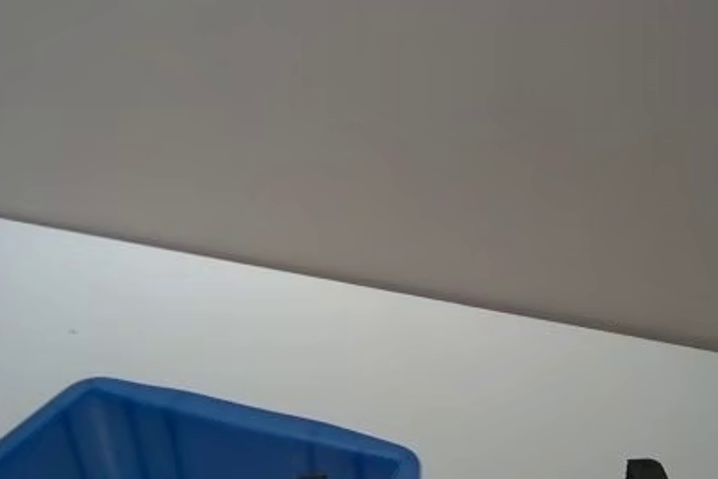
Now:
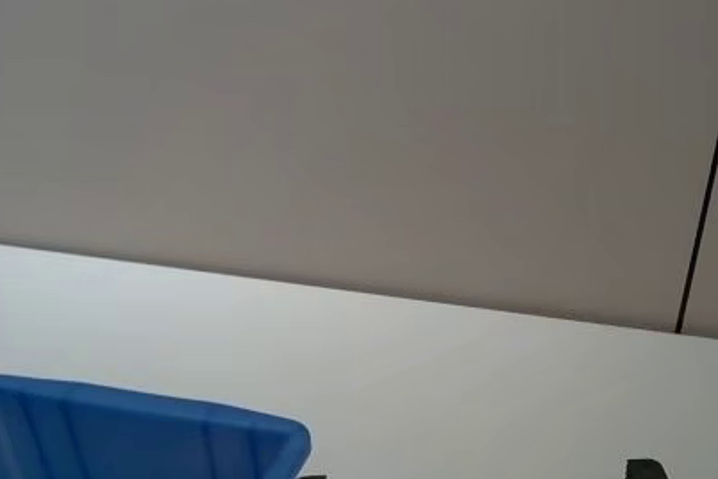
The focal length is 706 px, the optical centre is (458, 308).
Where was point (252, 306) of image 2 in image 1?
[344, 313]
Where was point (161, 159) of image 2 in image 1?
[259, 159]
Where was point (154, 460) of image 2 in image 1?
[254, 476]
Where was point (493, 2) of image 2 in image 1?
[618, 7]
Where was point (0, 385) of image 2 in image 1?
[107, 388]
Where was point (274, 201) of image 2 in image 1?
[370, 205]
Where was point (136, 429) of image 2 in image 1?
[239, 444]
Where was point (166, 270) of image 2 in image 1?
[257, 271]
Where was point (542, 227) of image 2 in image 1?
[650, 246]
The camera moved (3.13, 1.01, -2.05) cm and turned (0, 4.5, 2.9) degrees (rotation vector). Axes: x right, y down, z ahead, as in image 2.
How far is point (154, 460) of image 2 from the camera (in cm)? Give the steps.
Same point in image 1: (254, 476)
Lens distortion: small
With the camera's turn undone = (254, 476) rotated by (0, -4.5, -2.9) degrees = (202, 492)
Shift in x = 202 − 154 = 48 px
Pixels from centre = 202 − 458 = -256 px
Depth = (focal length × move right − pixels from centre × move ahead) ÷ shift = (706 × 3.13 − (-256) × (-2.05)) ÷ 48 = (2209.78 − 524.8) ÷ 48 = 1684.98 ÷ 48 = 35.1 cm
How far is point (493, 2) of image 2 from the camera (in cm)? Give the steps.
Same point in image 1: (618, 7)
Lens distortion: small
With the camera's turn undone = (618, 7) rotated by (0, -4.5, -2.9) degrees = (546, 5)
Shift in x = 546 − 493 = 53 px
Pixels from centre = 546 − 458 = 88 px
Depth = (focal length × move right − pixels from centre × move ahead) ÷ shift = (706 × 3.13 − 88 × (-2.05)) ÷ 53 = (2209.78 − (-180.4)) ÷ 53 = 2390.18 ÷ 53 = 45.1 cm
